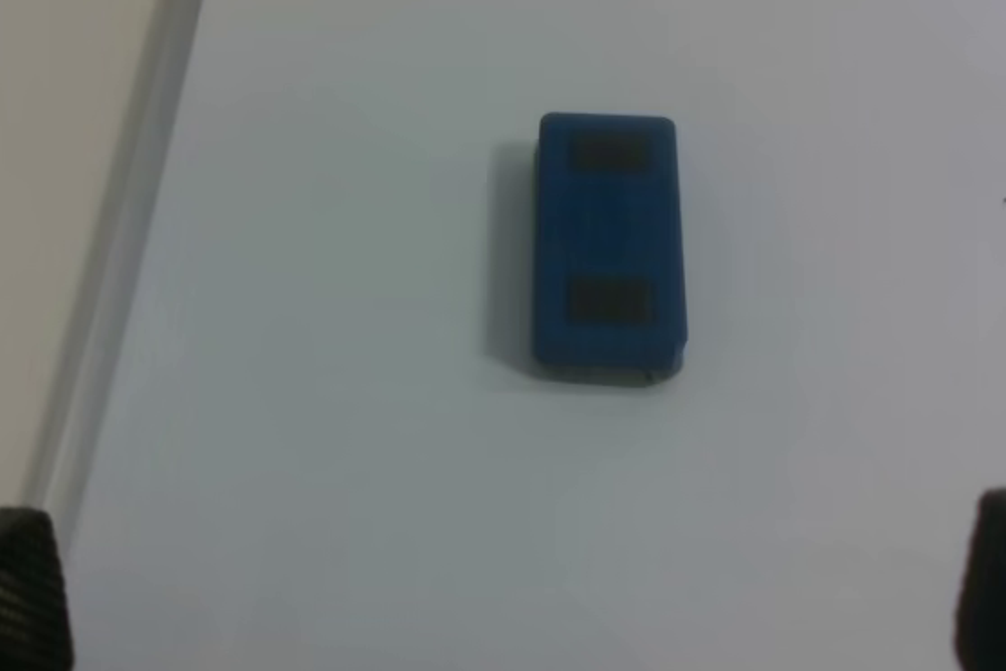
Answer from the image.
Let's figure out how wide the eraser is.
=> The true width of the eraser is 0.057 metres.
